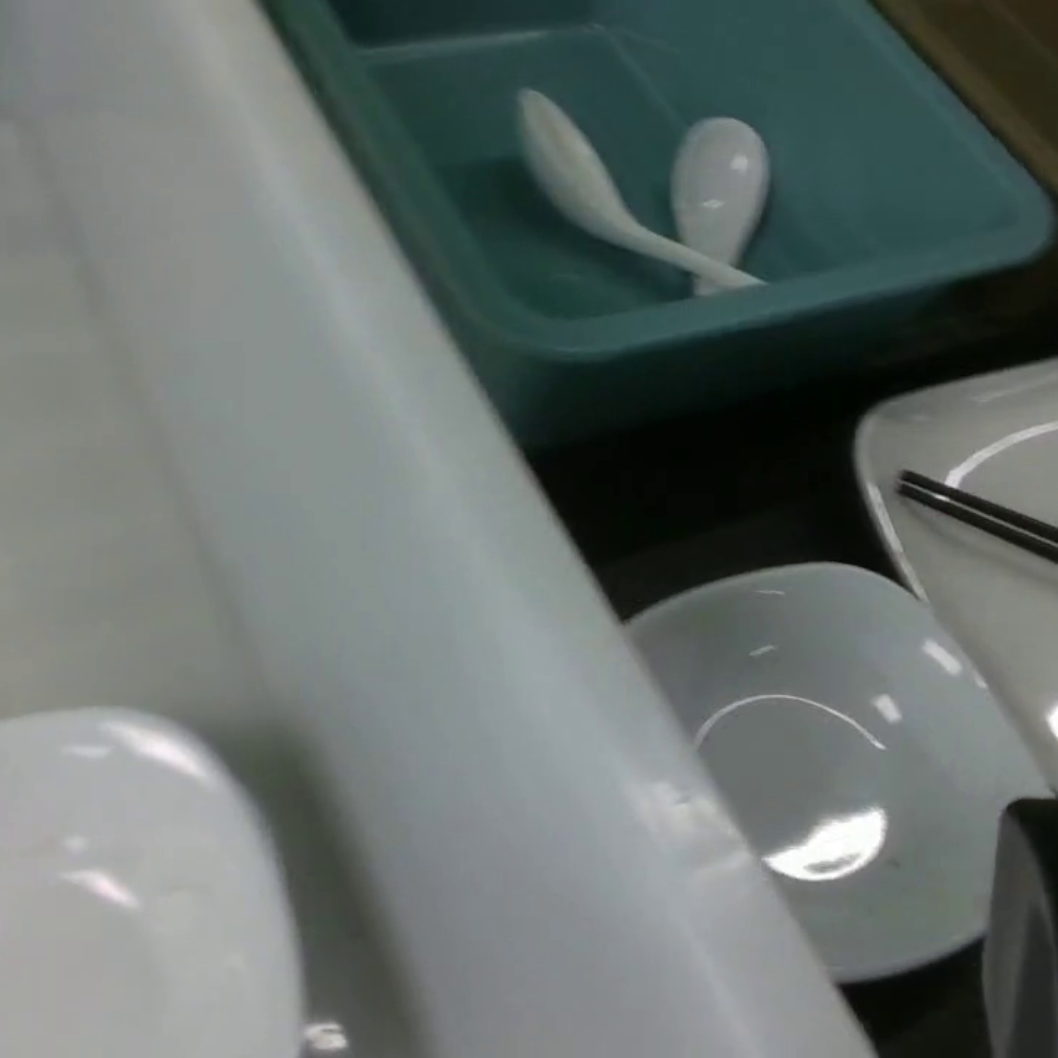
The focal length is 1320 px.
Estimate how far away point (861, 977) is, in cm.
34.4
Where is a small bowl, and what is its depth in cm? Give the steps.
Pixel: (861, 751)
Edges: (757, 572), (971, 940)
Apparent size = √((971 − 757)² + (940 − 572)²) = 426 px
Real size ≈ 12.5 cm
Distance = focal length × real size ÷ apparent size = 1320 × 12.5 ÷ 426 = 38.7 cm
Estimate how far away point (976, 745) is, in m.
0.402
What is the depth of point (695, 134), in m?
0.562
